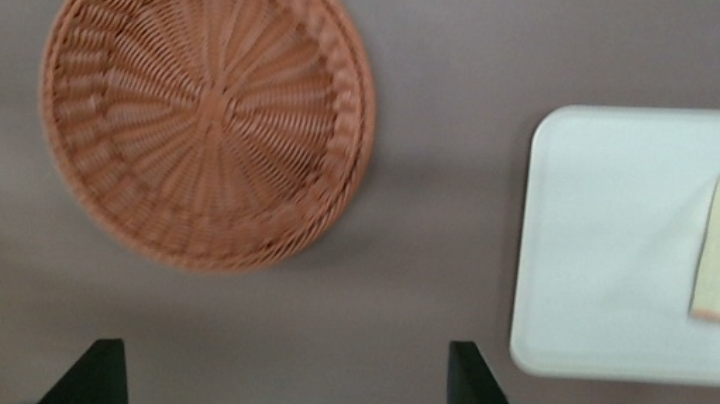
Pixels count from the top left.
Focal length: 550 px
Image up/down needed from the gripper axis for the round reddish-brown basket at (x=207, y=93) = Up.
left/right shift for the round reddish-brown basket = Left: 101 millimetres.
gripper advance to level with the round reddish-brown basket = 359 millimetres.
